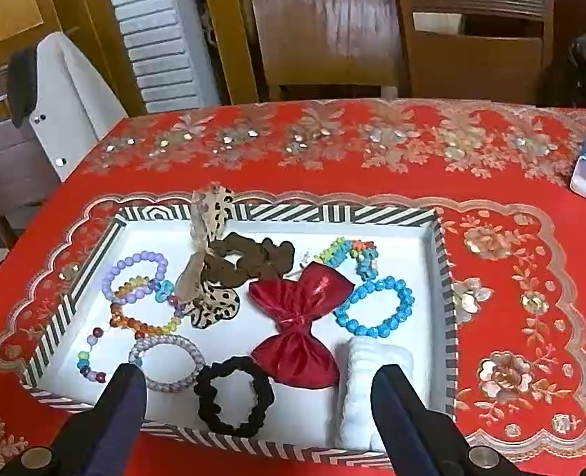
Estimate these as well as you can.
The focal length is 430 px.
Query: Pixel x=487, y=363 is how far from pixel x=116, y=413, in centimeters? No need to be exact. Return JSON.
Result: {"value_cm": 29}
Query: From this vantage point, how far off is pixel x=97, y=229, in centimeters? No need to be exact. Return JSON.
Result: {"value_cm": 48}
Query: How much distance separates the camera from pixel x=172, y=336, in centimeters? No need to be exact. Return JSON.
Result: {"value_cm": 35}
